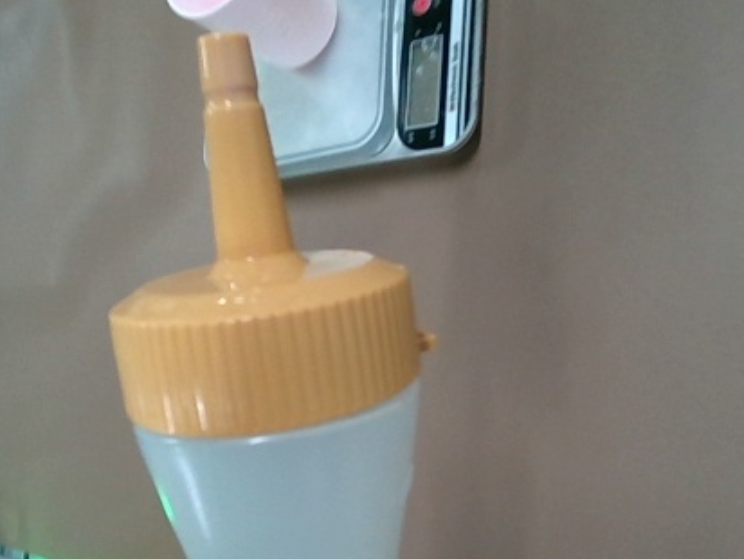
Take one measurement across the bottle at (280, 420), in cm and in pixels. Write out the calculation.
Real span ≈ 4.1 cm
Edge pixels: (143, 453), (416, 388)
Apparent span = √((416 - 143)² + (453 - 388)²) = 281 px
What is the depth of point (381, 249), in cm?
44.7
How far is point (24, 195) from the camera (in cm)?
66.3
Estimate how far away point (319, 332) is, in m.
0.091
